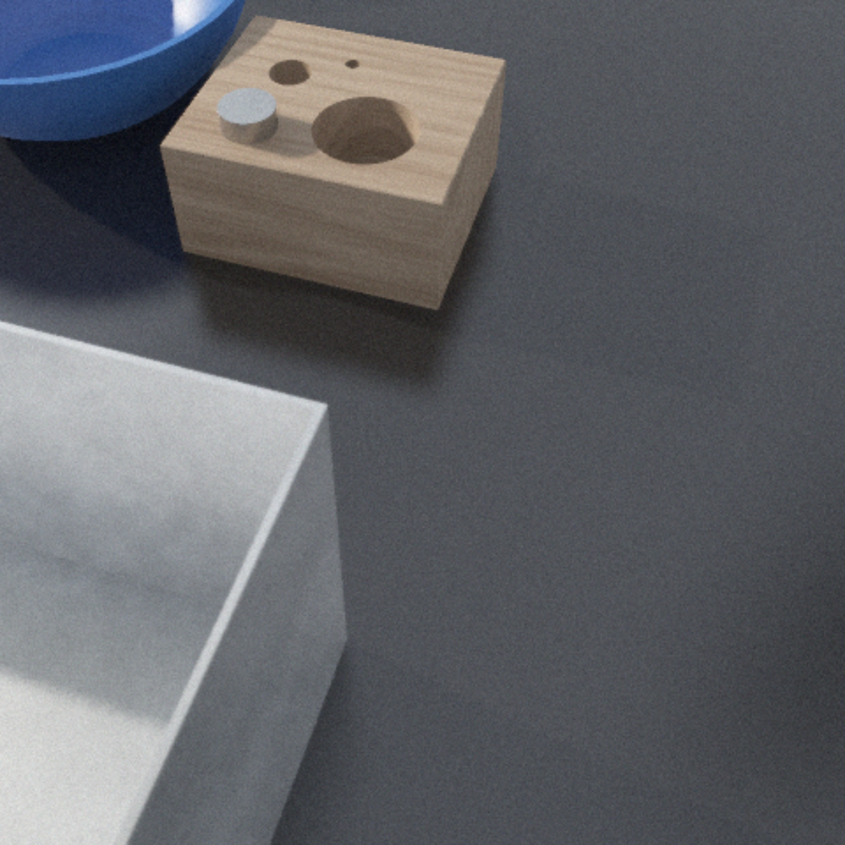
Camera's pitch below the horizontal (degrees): 53 deg
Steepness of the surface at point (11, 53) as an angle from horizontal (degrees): 7 deg
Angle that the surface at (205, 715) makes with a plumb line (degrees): 0 deg
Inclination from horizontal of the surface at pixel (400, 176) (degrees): 0 deg
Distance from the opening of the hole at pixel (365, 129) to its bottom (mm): 23 mm
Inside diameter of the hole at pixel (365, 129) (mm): 33 mm
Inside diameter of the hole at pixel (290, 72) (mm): 14 mm
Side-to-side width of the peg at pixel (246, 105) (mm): 18 mm
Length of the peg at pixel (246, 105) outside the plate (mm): 7 mm
